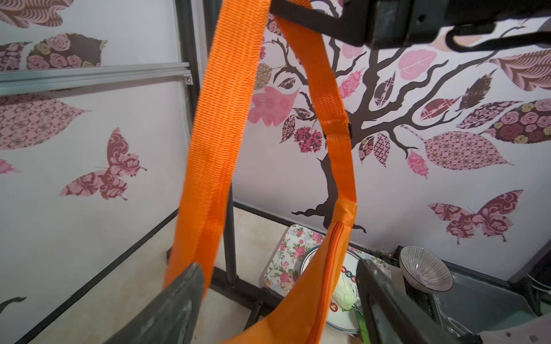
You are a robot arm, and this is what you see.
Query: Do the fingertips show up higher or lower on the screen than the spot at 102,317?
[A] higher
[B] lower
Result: A
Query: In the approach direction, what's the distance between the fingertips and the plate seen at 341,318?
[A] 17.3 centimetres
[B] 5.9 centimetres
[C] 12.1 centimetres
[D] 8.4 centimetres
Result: A
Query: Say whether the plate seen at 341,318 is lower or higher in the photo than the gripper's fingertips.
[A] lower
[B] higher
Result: A
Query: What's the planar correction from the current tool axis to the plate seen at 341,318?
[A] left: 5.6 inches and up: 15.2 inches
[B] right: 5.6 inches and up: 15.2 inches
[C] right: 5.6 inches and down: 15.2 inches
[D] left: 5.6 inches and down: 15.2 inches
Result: C
